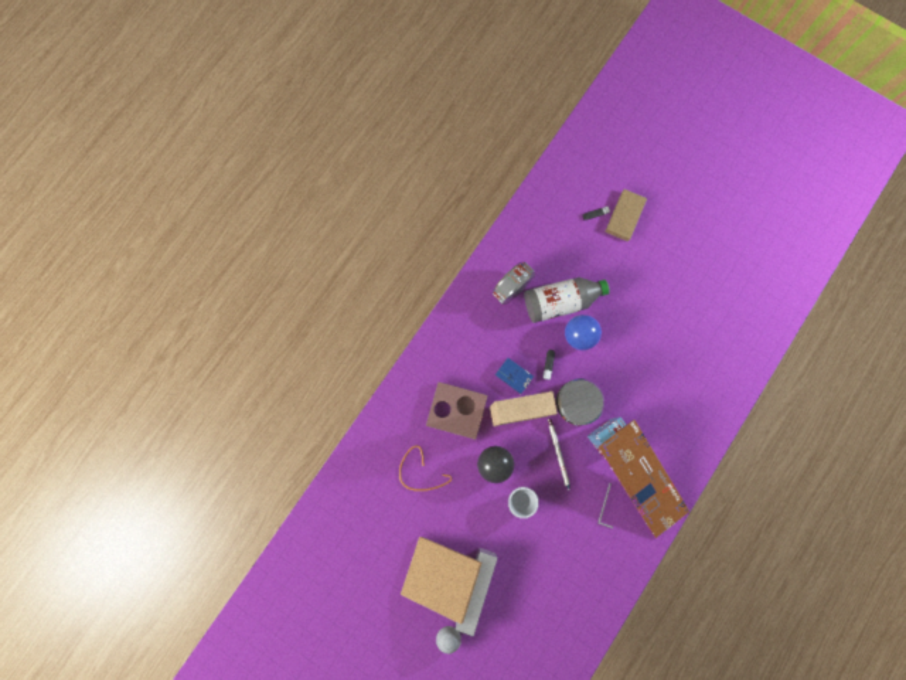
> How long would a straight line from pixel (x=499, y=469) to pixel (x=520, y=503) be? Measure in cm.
~9.6 cm
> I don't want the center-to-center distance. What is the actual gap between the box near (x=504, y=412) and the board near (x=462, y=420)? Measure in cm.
~1.0 cm
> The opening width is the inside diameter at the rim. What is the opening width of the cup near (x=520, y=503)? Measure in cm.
~4.7 cm
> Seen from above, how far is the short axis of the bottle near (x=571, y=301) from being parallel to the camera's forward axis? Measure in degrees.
~15°
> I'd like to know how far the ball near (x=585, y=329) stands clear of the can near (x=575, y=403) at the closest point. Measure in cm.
~5.2 cm
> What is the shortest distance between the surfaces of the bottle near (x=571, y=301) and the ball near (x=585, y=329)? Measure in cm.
~0.8 cm
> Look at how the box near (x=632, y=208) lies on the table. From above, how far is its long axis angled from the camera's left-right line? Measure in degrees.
~66°
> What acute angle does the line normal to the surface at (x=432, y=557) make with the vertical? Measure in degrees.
~24°
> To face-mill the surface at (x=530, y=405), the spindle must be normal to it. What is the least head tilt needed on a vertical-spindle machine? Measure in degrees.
~0°
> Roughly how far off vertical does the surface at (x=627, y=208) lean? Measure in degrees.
~90°
